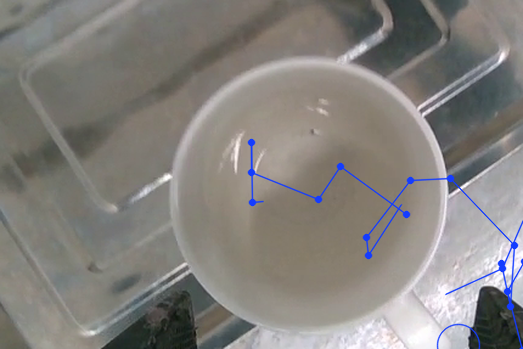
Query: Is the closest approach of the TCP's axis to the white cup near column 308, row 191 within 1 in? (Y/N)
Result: N
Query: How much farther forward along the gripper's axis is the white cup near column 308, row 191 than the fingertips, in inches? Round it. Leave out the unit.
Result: 5
